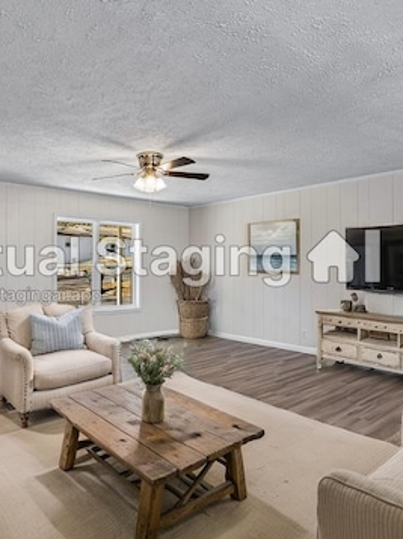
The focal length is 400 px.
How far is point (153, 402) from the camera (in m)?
2.328
